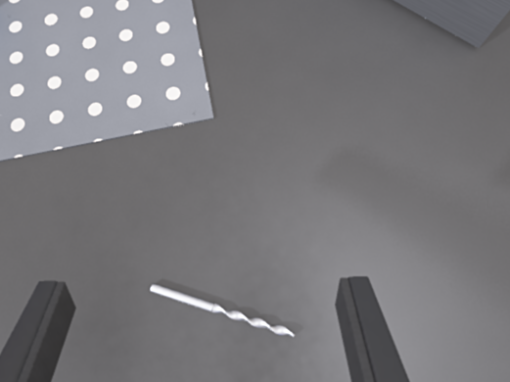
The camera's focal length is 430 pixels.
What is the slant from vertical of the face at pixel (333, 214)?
~90°
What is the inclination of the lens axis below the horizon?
~74°
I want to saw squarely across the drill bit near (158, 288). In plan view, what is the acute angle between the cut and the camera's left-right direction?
~70°
